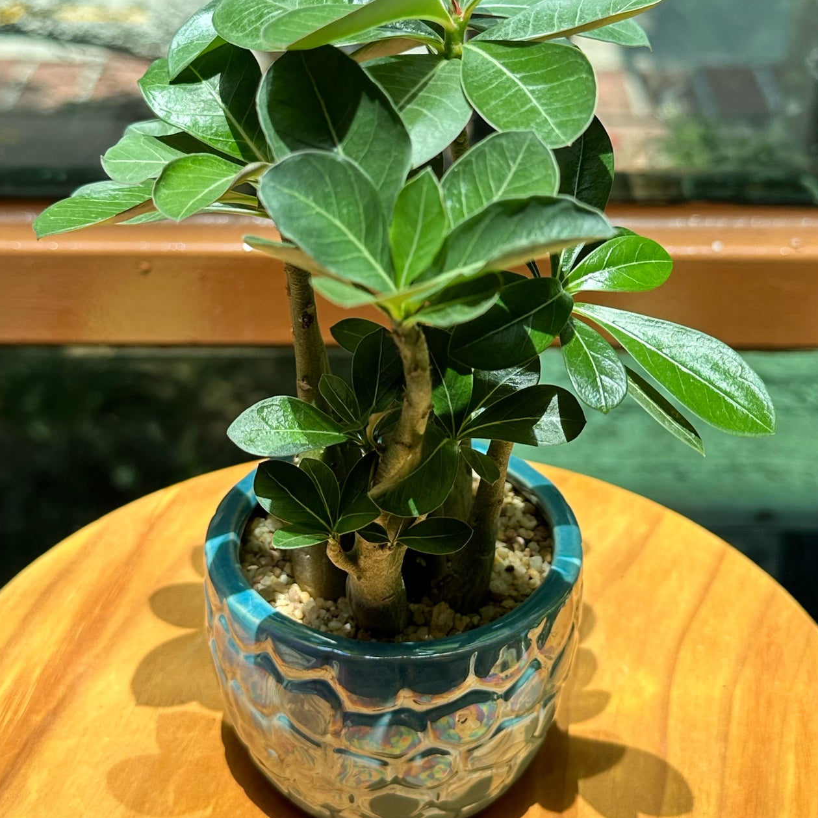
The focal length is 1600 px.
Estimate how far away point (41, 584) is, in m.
0.649
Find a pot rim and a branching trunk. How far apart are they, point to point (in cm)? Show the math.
Pot rim: at (391, 650), depth ~ 48.3 cm
Branching trunk: at (307, 389), depth ~ 52.7 cm
Difference across the image ~ 8.2 cm
Depth difference = 52.7 - 48.3 = 4.4 cm
Total distance = sqrt(difference across the image**2 + depth difference**2) = sqrt(8.2**2 + 4.4**2) = 9.3 cm
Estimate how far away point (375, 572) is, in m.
0.498
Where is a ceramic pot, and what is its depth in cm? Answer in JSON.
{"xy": [392, 693], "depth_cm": 48.4}
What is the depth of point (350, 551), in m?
0.504
